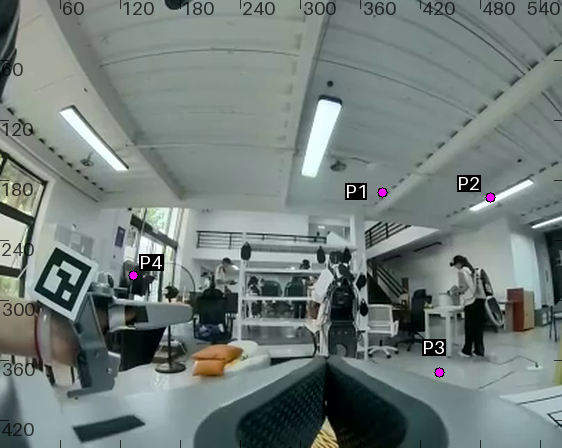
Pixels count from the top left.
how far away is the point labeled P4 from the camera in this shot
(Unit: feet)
approximately 16.2 feet
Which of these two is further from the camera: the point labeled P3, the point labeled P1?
the point labeled P1
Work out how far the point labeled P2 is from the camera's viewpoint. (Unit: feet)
approximately 7.8 feet
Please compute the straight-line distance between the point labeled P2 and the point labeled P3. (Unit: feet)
approximately 9.5 feet
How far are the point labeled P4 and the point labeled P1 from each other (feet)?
approximately 20.3 feet
